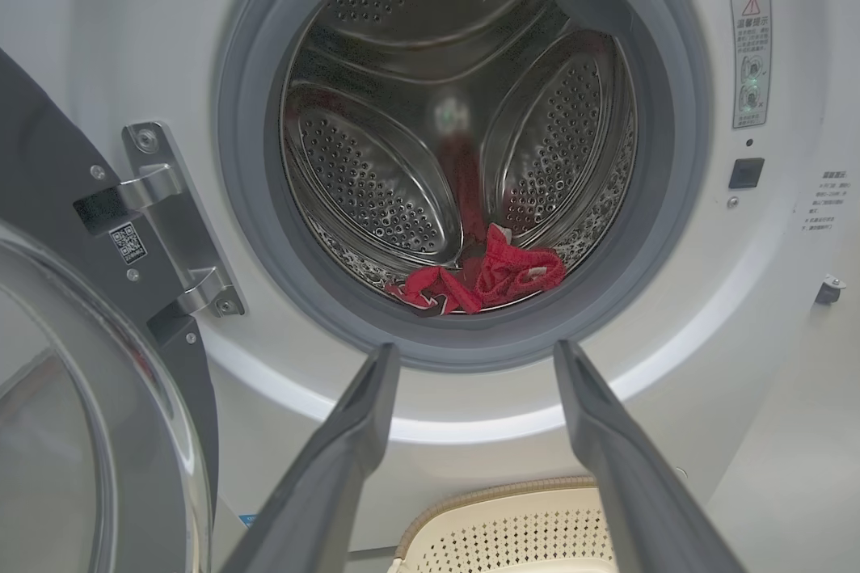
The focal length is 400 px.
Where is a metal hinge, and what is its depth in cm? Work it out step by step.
Position in the image: (155, 195)
Edges: (128, 125), (205, 307)
Span in pixels = √((205 - 128)² + (307 - 125)²) = 198 px
Physical span ≈ 11.2 cm
Depth = focal length · physical span / span in pixels = 400 · 11.2 / 198 = 22.6 cm
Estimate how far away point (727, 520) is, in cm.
56.6
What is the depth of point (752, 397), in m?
0.351
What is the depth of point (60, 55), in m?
0.183
